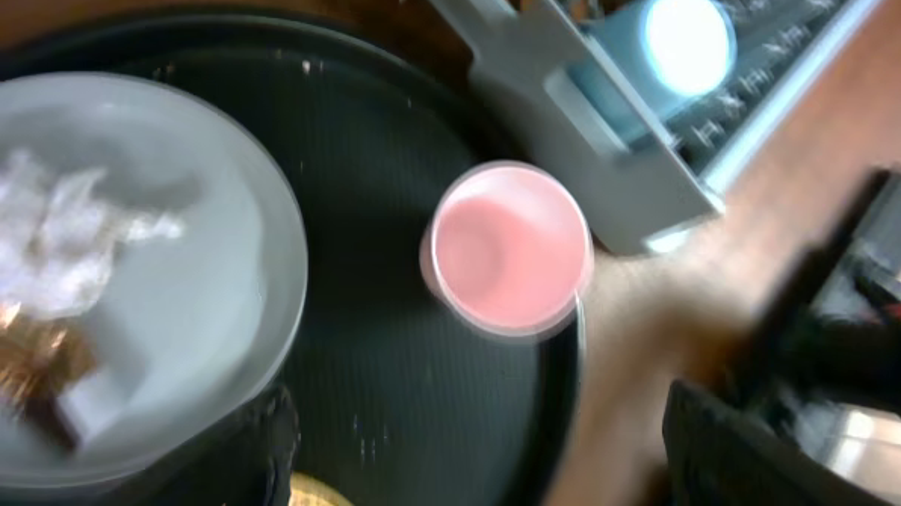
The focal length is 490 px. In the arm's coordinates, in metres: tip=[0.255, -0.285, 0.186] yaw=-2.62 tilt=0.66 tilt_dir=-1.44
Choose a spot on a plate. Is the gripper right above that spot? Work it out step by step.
Plate: at (189, 325)
Where the gripper would land: (382, 341)
Error right in the picture ≈ -0.100 m
Error up in the picture ≈ 0.009 m
Picture right, in the arm's axes = (cos(yaw), sin(yaw)) = (cos(-2.62), sin(-2.62)) = (-0.867, -0.498)
Picture up, in the arm's axes = (-sin(yaw), cos(yaw)) = (0.498, -0.867)
Move = error right × picture right + error up × picture up = -0.100 × (-0.867, -0.498) + 0.009 × (0.498, -0.867) = (0.091, 0.042) m
New position = tip + move = (0.255, -0.285) + (0.091, 0.042) = (0.346, -0.243) m
Distance to move = √(0.091² + 0.042²) = 0.100 m
Lined up (within 0.02 m)? 0.100 ≥ 0.02, so no
